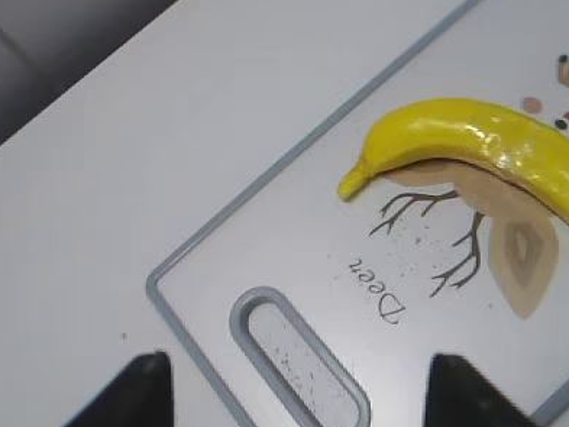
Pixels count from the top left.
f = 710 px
The spot at pixel (215, 104) is at a depth of 20.1 in.
The spot at pixel (332, 55) is at a depth of 19.5 in.
The spot at pixel (484, 343) is at a depth of 15.5 in.
The spot at pixel (35, 339) is at a depth of 19.3 in.
The spot at pixel (65, 61) is at a depth of 22.9 in.
